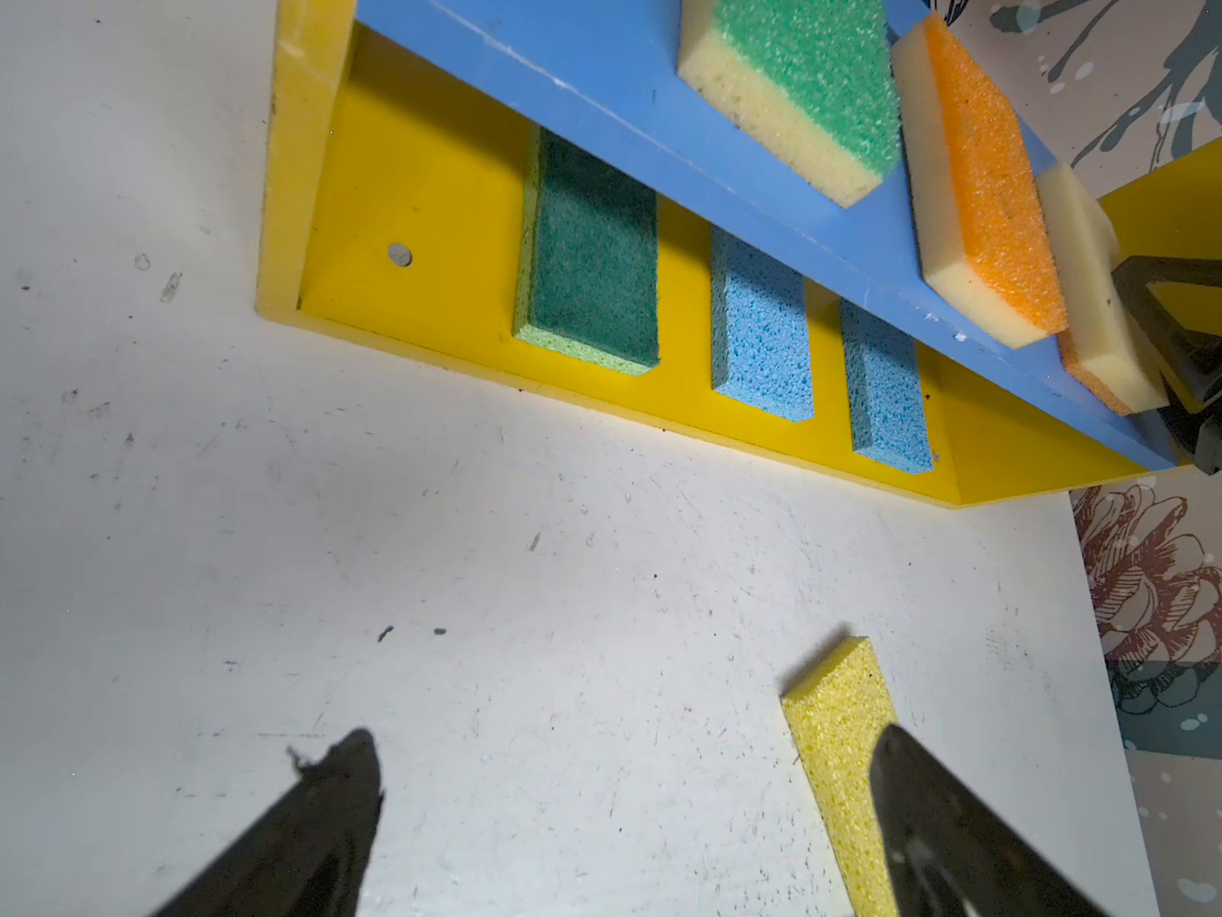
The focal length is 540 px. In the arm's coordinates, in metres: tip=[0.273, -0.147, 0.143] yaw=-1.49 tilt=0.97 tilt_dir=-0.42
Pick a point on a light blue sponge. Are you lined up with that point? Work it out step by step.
Light blue sponge: at (763, 374)
Spot straight below the gripper: (406, 703)
Error right in the picture: about 0.176 m
Error up in the picture: about 0.159 m
Picture right, in the arm's axes = (cos(yaw), sin(yaw)) = (cos(-1.49), sin(-1.49)) = (0.081, -0.997)
Picture up, in the arm's axes = (-sin(yaw), cos(yaw)) = (0.997, 0.081)
Move = error right * picture right + error up * picture up = 0.176 * (0.081, -0.997) + 0.159 * (0.997, 0.081) = (0.173, -0.163) m
Target = tip + move = (0.273, -0.147) + (0.173, -0.163) = (0.446, -0.310) m
Distance to move = sqrt(0.173^2 + (-0.163)^2) = 0.238 m
Lined up (within 0.02 m)? 0.238 >= 0.02, so no
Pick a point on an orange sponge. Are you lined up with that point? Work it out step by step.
Orange sponge: at (987, 263)
Spot straight below the gripper: (406, 703)
Error right in the picture: about 0.131 m
Error up in the picture: about 0.130 m
Picture right, in the arm's axes = (cos(yaw), sin(yaw)) = (cos(-1.49), sin(-1.49)) = (0.081, -0.997)
Picture up, in the arm's axes = (-sin(yaw), cos(yaw)) = (0.997, 0.081)
Move = error right * picture right + error up * picture up = 0.131 * (0.081, -0.997) + 0.130 * (0.997, 0.081) = (0.140, -0.120) m
Target = tip + move = (0.273, -0.147) + (0.140, -0.120) = (0.413, -0.267) m
Distance to move = sqrt(0.140^2 + (-0.120)^2) = 0.184 m
Lined up (within 0.02 m)? 0.184 >= 0.02, so no
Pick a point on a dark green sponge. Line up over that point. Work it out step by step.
Dark green sponge: at (586, 303)
Spot straight below the gripper: (406, 703)
Error right in the picture: about 0.053 m
Error up in the picture: about 0.157 m
Picture right, in the arm's axes = (cos(yaw), sin(yaw)) = (cos(-1.49), sin(-1.49)) = (0.081, -0.997)
Picture up, in the arm's axes = (-sin(yaw), cos(yaw)) = (0.997, 0.081)
Move = error right * picture right + error up * picture up = 0.053 * (0.081, -0.997) + 0.157 * (0.997, 0.081) = (0.161, -0.040) m
Target = tip + move = (0.273, -0.147) + (0.161, -0.040) = (0.434, -0.187) m
Distance to move = sqrt(0.161^2 + (-0.040)^2) = 0.166 m
Already lined up (within 0.02 m)? 0.166 >= 0.02, so no
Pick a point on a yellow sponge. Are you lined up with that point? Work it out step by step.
Yellow sponge: at (837, 708)
Spot straight below the gripper: (406, 703)
Error right in the picture: about 0.231 m
Error up in the picture: about -0.014 m
Picture right, in the arm's axes = (cos(yaw), sin(yaw)) = (cos(-1.49), sin(-1.49)) = (0.081, -0.997)
Picture up, in the arm's axes = (-sin(yaw), cos(yaw)) = (0.997, 0.081)
Move = error right * picture right + error up * picture up = 0.231 * (0.081, -0.997) + (-0.014) * (0.997, 0.081) = (0.005, -0.231) m
Target = tip + move = (0.273, -0.147) + (0.005, -0.231) = (0.278, -0.378) m
Distance to move = sqrt(0.005^2 + (-0.231)^2) = 0.231 m
Lined up (within 0.02 m)? 0.231 >= 0.02, so no
